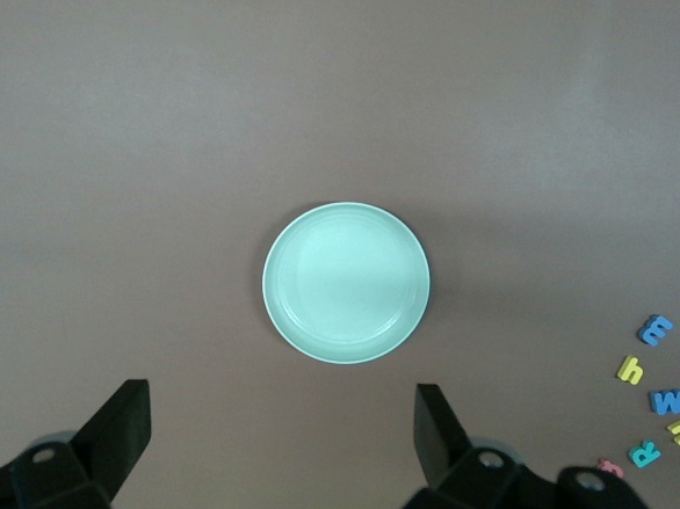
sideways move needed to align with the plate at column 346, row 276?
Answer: The lateral move that lines the hand up with the plate at column 346, row 276 is 5.2 cm right.
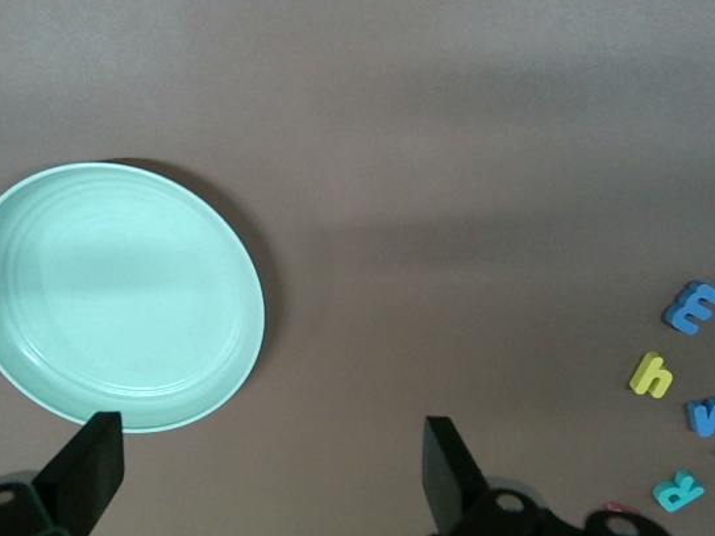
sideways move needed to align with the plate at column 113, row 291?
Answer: The lateral move that lines the hand up with the plate at column 113, row 291 is 12.7 cm left.
